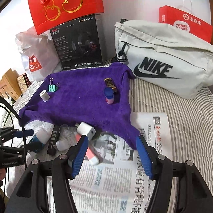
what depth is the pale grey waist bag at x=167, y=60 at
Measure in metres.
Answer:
0.204 metres
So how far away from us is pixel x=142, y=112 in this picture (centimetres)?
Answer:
22.7 centimetres
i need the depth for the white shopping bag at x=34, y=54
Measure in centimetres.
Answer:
29.9 centimetres
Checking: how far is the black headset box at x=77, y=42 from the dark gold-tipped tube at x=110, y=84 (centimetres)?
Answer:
23.9 centimetres
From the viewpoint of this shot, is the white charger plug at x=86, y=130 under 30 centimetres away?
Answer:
yes
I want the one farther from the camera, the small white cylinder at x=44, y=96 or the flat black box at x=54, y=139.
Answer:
the small white cylinder
